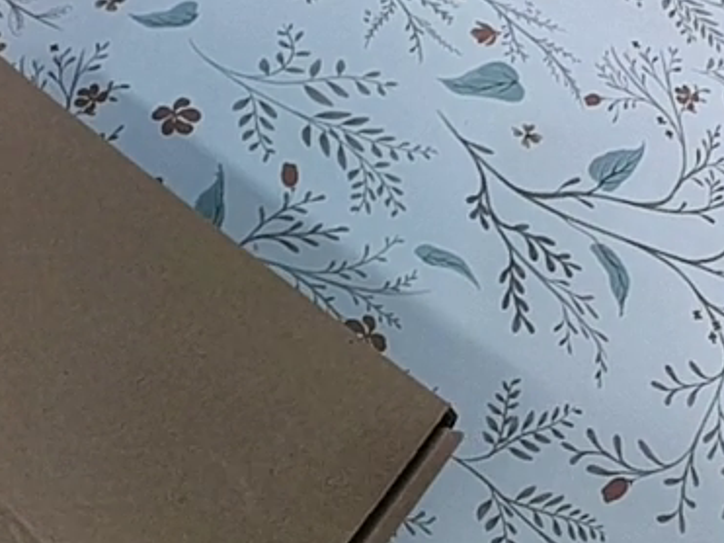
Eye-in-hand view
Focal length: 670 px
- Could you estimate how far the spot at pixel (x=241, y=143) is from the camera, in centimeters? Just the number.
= 23.3
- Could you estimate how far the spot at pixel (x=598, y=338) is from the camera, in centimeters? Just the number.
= 22.6
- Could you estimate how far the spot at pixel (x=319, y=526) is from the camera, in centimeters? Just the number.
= 14.7
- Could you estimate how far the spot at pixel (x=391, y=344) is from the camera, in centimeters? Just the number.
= 21.7
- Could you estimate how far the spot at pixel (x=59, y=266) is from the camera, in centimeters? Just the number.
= 16.0
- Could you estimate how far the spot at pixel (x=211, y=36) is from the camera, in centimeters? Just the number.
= 24.7
